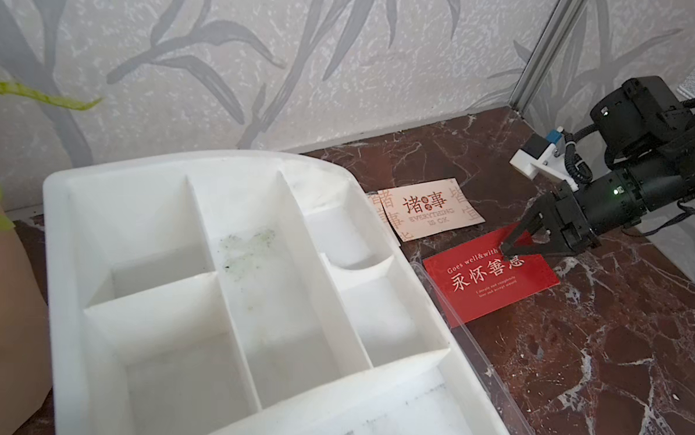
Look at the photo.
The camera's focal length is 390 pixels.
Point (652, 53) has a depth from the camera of 64.9 cm.
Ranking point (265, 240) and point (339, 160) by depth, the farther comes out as point (339, 160).
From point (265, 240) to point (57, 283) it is 11.9 cm.
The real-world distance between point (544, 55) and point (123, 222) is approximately 83.6 cm.
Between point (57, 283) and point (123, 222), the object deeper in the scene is point (123, 222).
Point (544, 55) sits 79.5 cm from the camera.
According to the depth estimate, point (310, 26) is 54.1 cm from the camera.
